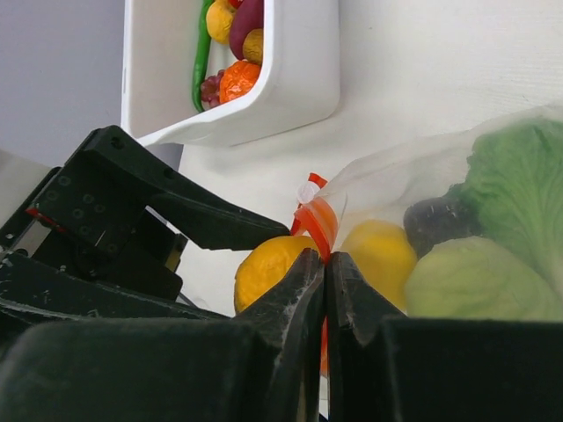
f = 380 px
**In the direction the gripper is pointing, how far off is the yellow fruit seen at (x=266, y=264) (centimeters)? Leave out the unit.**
2.1

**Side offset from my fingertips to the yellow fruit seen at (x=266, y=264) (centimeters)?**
left by 3.1

